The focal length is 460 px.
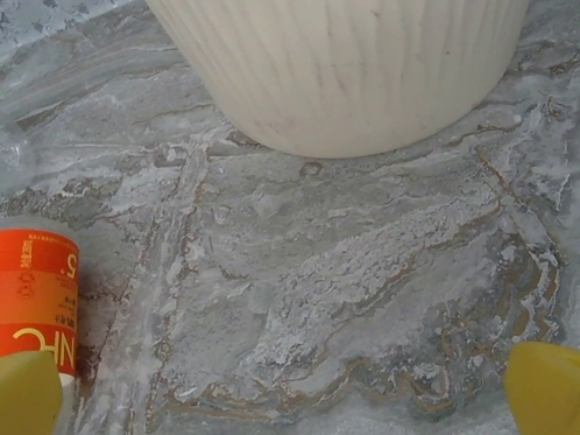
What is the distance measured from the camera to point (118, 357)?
10.08 inches

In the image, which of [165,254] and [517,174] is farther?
[165,254]

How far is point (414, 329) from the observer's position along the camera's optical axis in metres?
0.22

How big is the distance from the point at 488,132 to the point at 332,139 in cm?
9.1

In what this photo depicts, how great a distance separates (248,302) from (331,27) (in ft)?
0.48

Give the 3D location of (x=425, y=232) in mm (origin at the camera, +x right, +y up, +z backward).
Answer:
(72, -8, -245)

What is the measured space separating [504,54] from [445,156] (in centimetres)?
6.4

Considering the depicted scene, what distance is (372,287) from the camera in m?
0.24

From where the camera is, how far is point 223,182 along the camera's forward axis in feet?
0.97

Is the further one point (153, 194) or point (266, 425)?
point (153, 194)

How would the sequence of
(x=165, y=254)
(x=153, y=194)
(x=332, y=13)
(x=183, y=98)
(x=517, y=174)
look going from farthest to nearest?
(x=183, y=98)
(x=153, y=194)
(x=165, y=254)
(x=517, y=174)
(x=332, y=13)

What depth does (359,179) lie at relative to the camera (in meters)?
0.27

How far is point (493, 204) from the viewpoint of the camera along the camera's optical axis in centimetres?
24.3

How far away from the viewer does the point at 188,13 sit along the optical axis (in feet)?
0.64

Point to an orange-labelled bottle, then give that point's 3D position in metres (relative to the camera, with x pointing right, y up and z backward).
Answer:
(16, 307), at (-0.137, -0.045, -0.224)

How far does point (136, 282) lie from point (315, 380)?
0.406ft

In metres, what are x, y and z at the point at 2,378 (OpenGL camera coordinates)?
(-0.050, -0.028, -0.078)

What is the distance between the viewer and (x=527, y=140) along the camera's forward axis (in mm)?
255
